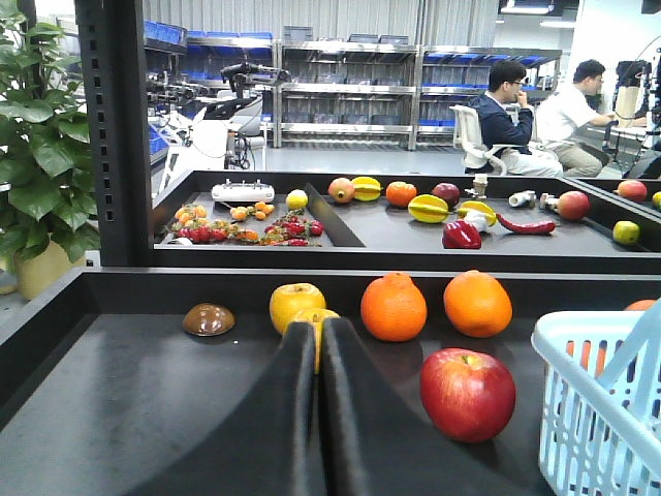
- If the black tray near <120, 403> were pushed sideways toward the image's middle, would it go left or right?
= right
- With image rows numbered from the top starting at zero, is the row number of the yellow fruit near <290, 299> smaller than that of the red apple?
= yes
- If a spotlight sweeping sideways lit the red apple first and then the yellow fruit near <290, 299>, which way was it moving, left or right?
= left
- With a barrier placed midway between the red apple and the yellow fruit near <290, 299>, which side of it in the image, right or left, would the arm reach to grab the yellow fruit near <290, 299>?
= left
